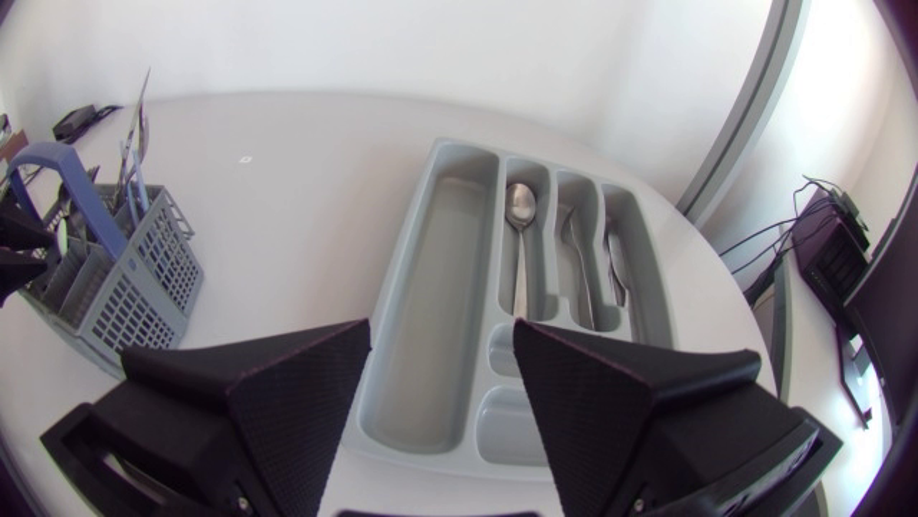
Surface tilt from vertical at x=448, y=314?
89°
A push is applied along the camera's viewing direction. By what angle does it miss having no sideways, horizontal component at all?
41°
